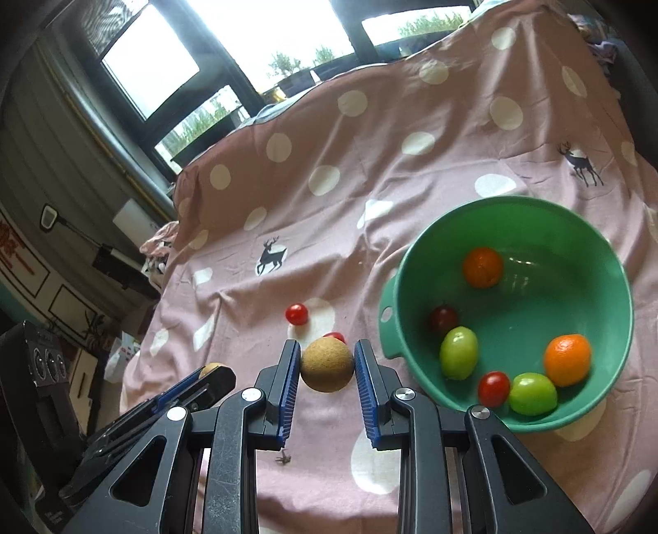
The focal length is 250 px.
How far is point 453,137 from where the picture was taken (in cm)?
37.8

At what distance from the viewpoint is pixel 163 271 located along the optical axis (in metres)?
0.679

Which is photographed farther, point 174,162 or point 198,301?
point 174,162

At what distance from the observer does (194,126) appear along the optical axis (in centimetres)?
103.9

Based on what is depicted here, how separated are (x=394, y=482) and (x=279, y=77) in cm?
143.5

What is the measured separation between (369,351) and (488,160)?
0.421m

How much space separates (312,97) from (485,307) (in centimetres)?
55.3

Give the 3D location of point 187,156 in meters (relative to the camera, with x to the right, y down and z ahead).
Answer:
(-0.805, -0.718, 1.162)

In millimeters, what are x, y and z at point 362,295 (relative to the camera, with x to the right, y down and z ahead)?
(36, 14, 267)

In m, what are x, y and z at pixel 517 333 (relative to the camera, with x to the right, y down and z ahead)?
(0.178, 0.049, 0.186)

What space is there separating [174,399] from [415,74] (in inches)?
25.43

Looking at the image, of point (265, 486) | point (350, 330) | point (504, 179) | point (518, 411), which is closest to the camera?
point (518, 411)

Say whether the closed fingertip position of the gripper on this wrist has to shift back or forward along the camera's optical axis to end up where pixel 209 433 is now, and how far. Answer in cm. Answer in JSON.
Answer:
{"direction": "back", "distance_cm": 6.6}

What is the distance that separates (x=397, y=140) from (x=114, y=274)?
4.933 ft

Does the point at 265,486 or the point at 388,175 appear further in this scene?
the point at 388,175

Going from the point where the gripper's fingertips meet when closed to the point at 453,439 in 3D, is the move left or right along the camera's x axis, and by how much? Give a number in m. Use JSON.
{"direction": "right", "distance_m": 0.040}

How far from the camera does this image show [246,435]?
0.201 feet

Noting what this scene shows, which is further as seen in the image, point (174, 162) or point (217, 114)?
point (174, 162)

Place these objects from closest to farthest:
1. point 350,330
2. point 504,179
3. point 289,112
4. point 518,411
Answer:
point 518,411 < point 350,330 < point 504,179 < point 289,112

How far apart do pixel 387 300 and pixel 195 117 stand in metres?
1.405

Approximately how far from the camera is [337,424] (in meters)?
0.218

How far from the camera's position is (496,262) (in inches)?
8.06

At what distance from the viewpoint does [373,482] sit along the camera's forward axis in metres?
0.156

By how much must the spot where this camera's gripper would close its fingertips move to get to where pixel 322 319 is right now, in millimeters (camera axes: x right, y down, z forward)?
(-8, 10, 184)

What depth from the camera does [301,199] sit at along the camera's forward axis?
492mm

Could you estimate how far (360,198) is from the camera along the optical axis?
423 millimetres

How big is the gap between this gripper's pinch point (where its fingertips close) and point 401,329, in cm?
6.4
